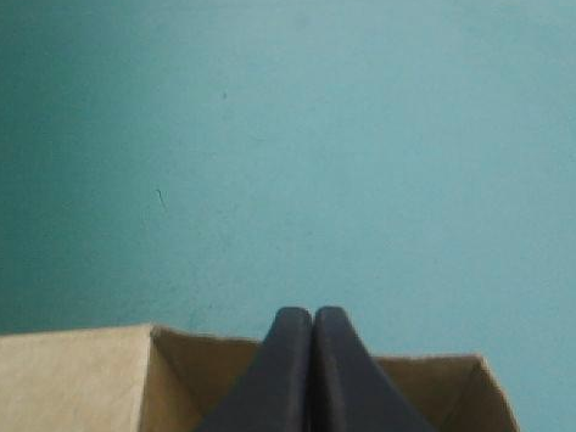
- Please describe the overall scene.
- The view shows a plain teal surface with a few small marks. At the bottom is a brown, open object resembling a cardboard box, and two dark gripper fingers extend in front of it from the lower edge.
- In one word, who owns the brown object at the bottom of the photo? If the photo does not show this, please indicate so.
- Unknown
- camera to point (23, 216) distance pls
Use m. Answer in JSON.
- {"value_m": 0.41}
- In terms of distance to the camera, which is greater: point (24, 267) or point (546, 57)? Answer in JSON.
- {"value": "point (546, 57)"}
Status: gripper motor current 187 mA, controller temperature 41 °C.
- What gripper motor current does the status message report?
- 187 mA
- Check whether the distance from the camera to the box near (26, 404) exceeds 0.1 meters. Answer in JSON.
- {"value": true}
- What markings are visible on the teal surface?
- The teal surface bears a few small dark specks and scratches.
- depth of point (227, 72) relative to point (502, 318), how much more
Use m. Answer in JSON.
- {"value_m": 0.08}
